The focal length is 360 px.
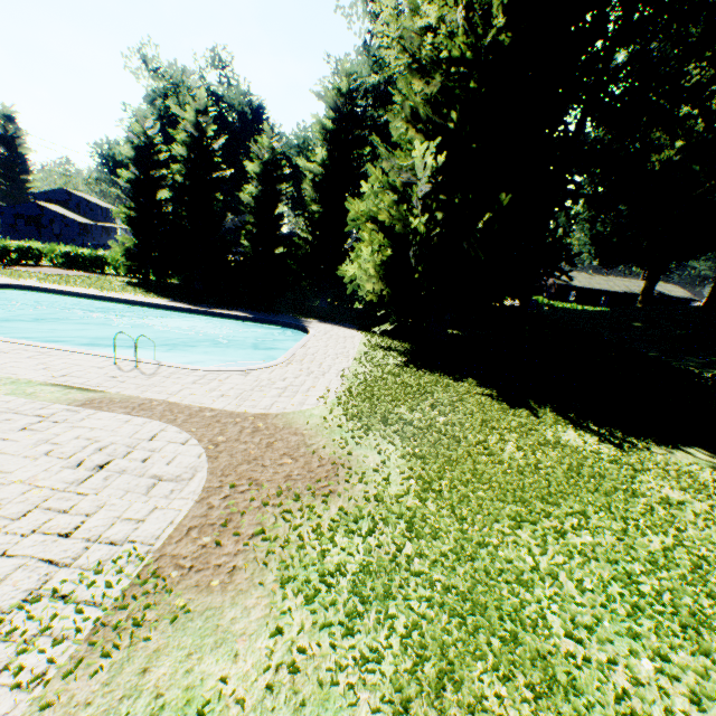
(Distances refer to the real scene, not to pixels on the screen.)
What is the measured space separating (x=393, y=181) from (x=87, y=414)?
2021 centimetres

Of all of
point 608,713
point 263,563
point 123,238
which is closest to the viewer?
point 608,713

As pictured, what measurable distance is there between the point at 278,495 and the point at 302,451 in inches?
59.8

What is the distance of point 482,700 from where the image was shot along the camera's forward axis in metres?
3.46

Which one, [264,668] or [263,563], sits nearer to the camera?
[264,668]

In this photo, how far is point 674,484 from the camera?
316 inches

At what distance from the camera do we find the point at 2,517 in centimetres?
484

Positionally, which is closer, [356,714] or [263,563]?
[356,714]

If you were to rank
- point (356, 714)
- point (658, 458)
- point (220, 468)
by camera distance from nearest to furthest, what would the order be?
point (356, 714)
point (220, 468)
point (658, 458)

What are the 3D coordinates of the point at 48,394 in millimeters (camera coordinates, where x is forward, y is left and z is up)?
(8453, 7304, -859)

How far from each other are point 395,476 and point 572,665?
11.9 ft

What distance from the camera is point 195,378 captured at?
415 inches

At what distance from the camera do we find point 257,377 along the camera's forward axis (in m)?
11.3

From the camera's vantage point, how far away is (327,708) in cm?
325

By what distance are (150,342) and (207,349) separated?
377 centimetres

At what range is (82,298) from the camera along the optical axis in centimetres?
2162

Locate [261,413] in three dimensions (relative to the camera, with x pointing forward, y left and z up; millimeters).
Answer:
(8891, 2403, -1375)

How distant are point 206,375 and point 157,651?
8202mm

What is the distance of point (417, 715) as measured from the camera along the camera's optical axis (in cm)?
326

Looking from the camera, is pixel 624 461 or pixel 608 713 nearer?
pixel 608 713

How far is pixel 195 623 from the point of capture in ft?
12.5

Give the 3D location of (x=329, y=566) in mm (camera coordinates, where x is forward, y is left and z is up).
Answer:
(4668, 372, -2721)

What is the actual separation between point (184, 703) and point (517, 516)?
5.24 m
